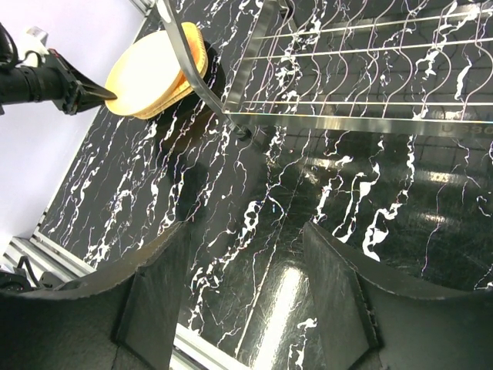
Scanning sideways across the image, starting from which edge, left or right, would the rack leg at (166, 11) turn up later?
right
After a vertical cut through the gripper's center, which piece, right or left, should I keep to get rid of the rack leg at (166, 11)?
right
